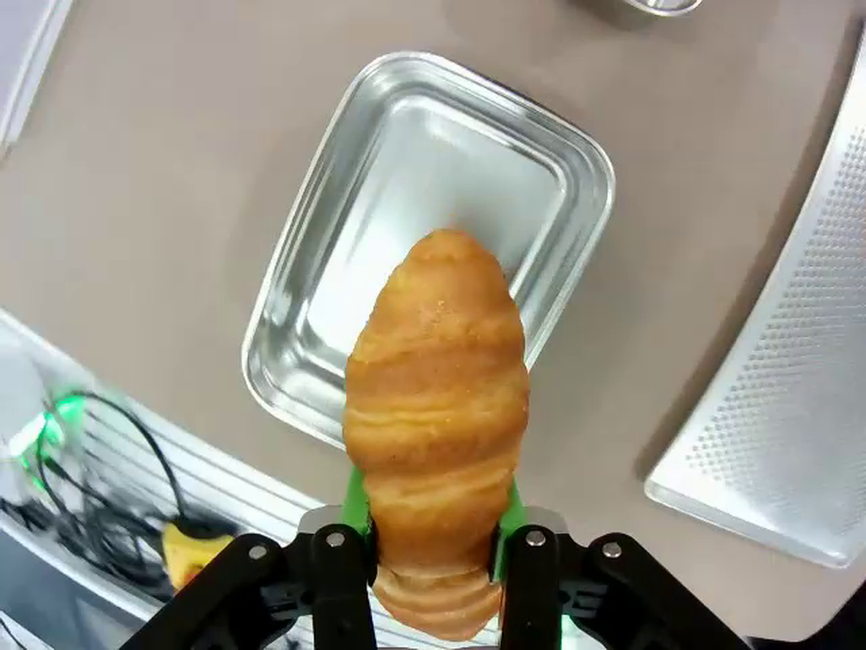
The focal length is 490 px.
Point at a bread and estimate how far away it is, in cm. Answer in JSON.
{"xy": [437, 379], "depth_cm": 10.9}
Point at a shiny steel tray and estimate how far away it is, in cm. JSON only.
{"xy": [430, 148], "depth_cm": 24.6}
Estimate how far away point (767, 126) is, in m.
0.234
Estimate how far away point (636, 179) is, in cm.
25.0
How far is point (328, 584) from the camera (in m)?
0.086
